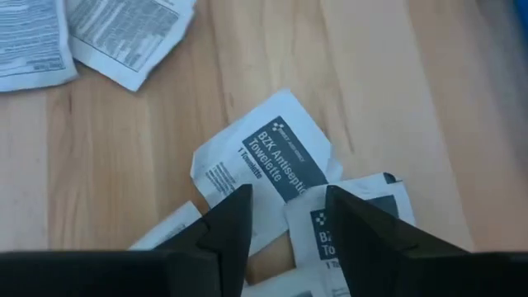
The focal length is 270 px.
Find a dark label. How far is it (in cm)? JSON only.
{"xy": [285, 161], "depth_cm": 11.6}
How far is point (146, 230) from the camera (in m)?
0.109
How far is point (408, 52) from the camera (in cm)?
13.1
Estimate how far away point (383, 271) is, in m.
0.065
